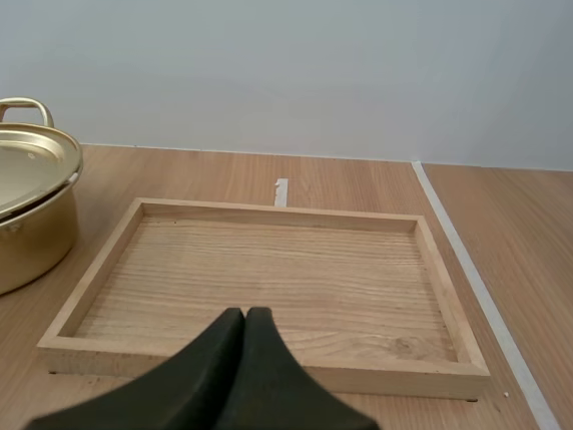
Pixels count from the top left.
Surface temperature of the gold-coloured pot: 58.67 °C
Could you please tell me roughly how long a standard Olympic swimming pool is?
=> 50 metres
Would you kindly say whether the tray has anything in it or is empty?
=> The tray is empty.
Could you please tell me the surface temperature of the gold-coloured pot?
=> The surface temperature of the gold-coloured pot is 58.67 °C.
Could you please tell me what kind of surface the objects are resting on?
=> They are resting on a light brown wood-grain surface.
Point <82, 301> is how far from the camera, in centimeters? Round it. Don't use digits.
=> twenty-five centimetres
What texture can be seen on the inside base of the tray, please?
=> Natural wood grain
